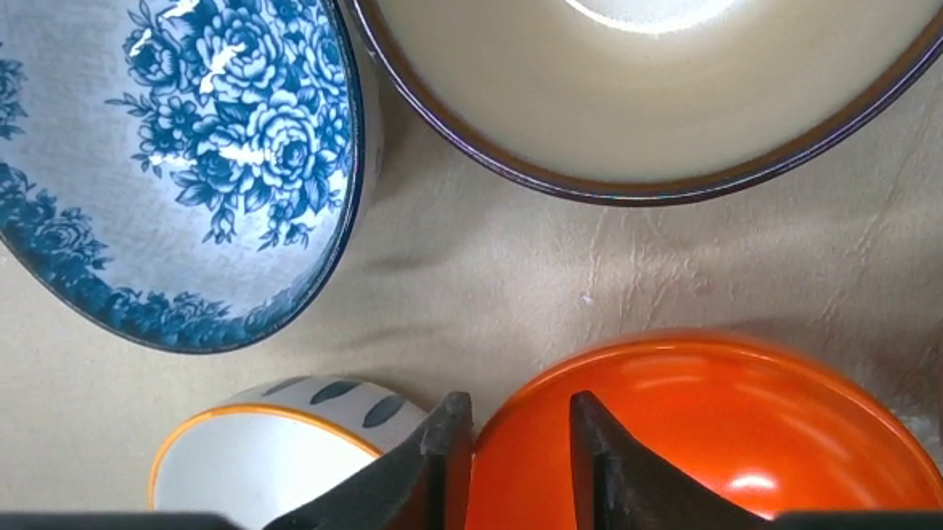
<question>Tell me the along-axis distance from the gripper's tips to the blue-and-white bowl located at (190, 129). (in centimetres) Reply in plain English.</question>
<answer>8.4cm forward.</answer>
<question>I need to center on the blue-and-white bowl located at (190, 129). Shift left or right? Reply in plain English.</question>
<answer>Easy: left.</answer>
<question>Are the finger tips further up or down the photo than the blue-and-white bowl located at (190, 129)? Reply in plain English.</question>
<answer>The finger tips are further down in the photo.</answer>
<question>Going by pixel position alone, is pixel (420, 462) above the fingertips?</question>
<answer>No.</answer>
